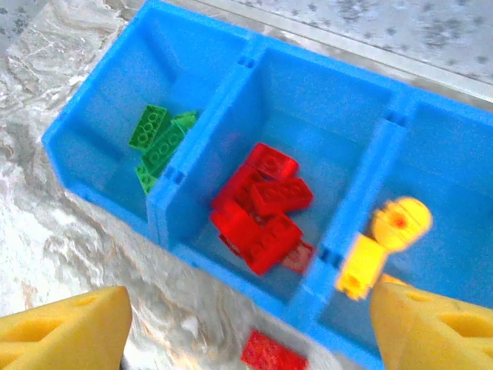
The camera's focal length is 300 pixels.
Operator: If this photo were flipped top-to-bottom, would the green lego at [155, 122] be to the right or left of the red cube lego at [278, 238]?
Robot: Left
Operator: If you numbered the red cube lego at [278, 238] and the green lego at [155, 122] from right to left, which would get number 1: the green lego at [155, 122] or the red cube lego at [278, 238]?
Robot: The red cube lego
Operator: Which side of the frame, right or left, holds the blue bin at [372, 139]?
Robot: Right
